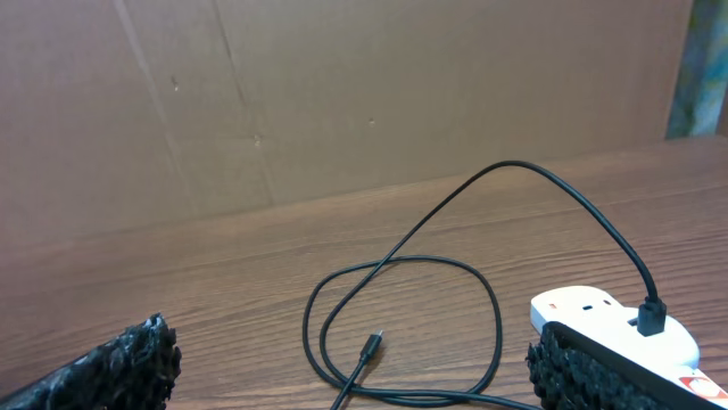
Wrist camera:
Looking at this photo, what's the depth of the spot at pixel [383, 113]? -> 59 cm.
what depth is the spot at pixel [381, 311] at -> 37 cm.
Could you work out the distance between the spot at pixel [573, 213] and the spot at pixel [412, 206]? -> 21 cm.
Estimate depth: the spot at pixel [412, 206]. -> 56 cm.
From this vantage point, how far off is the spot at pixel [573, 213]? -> 46 cm.
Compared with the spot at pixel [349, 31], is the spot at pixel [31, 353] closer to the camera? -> Yes.
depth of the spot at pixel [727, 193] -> 44 cm.
